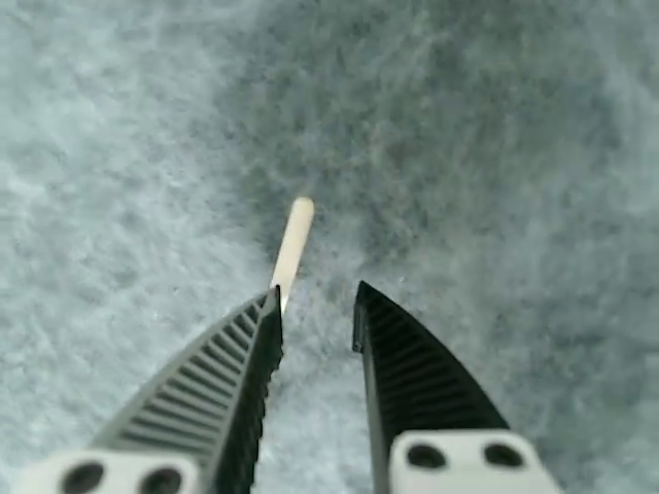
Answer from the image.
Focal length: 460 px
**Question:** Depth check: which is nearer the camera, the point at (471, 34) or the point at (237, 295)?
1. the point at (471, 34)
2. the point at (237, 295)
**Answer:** 1.

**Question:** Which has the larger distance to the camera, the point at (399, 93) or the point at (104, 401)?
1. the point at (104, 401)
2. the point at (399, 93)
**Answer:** 1.

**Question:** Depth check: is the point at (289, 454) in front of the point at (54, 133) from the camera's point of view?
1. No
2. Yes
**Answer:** 1.

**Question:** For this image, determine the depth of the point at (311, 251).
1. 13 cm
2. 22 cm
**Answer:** 1.

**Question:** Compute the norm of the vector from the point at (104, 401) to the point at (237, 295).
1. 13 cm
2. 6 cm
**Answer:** 2.

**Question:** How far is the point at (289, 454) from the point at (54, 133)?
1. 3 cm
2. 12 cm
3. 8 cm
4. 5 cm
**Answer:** 2.

